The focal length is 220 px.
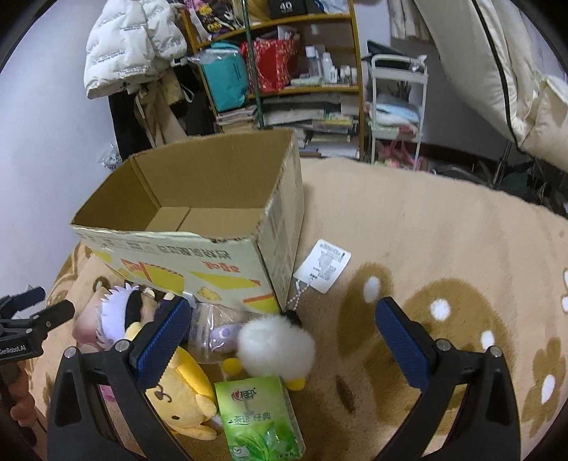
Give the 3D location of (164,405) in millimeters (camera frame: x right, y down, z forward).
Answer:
(-88, 126, 108)

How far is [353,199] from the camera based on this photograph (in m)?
0.278

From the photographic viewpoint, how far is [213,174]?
10.07 inches

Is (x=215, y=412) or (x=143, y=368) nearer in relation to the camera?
(x=143, y=368)

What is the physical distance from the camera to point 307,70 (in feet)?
2.535

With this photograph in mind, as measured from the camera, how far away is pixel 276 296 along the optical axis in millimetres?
160

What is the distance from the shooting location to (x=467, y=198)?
0.805 ft

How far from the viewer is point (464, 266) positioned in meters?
0.180

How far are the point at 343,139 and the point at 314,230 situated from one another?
0.825 m

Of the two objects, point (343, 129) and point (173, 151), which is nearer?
point (173, 151)

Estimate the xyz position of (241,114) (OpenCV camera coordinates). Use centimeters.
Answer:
(-18.5, -54.9, 87.0)

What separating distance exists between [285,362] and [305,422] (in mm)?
63

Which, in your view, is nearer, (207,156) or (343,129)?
(207,156)

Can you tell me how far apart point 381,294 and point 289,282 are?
89 mm

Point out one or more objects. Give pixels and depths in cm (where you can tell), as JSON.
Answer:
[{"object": "white-haired plush doll", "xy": [117, 316], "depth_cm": 15.0}, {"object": "green rectangular tissue pack", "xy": [259, 418], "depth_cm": 11.3}, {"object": "yellow plush dog", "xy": [185, 397], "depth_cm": 11.7}, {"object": "fluffy white pompom toy", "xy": [277, 346], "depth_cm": 13.9}, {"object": "bead chain", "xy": [298, 293]}]

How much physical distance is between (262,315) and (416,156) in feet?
2.673

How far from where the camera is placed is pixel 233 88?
769 mm

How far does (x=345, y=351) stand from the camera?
0.161 m
